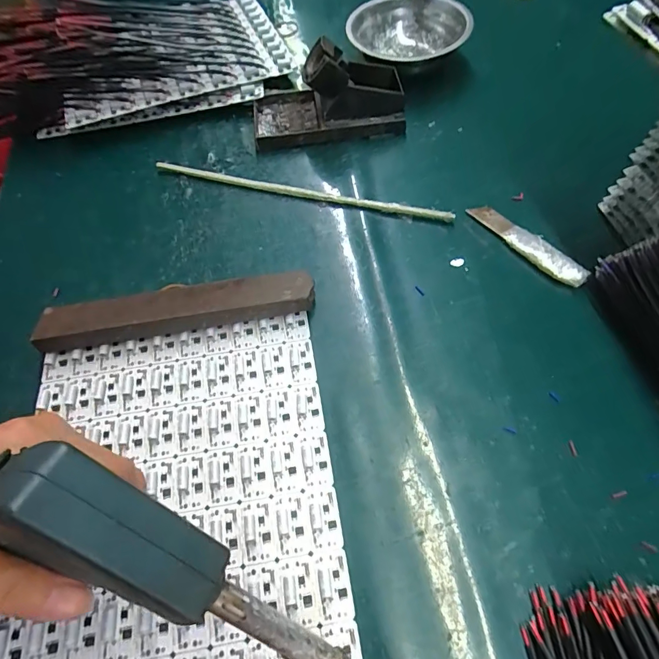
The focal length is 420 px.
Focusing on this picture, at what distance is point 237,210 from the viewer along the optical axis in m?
0.377

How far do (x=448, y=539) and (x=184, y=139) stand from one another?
426 millimetres

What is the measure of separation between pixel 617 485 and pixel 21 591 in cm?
30.9

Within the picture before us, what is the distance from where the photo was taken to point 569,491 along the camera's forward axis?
0.834ft

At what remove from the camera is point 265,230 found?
0.362m

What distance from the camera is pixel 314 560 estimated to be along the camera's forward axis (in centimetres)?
24.3

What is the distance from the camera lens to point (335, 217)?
14.48 inches

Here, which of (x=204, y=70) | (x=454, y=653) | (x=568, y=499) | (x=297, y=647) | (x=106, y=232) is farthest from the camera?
(x=204, y=70)

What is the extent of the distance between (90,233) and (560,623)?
44.3 cm

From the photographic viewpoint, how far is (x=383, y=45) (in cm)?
47.7

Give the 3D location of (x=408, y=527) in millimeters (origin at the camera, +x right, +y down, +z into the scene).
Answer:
(47, 119, 250)

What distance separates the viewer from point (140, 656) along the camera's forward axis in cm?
22.3

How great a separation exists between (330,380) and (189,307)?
11.6cm

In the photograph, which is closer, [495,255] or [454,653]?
[454,653]

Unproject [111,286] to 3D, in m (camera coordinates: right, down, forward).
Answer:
(-0.178, -0.035, 0.340)

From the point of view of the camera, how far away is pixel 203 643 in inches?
8.89

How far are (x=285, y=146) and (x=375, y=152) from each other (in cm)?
8.9

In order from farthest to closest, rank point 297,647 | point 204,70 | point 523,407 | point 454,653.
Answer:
point 204,70 > point 523,407 > point 454,653 > point 297,647

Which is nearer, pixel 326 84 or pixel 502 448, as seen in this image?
pixel 502 448

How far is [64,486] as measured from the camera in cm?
13.7

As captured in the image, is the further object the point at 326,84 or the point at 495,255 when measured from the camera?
the point at 326,84

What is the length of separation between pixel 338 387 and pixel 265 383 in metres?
0.052

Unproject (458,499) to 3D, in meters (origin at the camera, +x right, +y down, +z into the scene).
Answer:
(0.080, 0.105, 0.257)
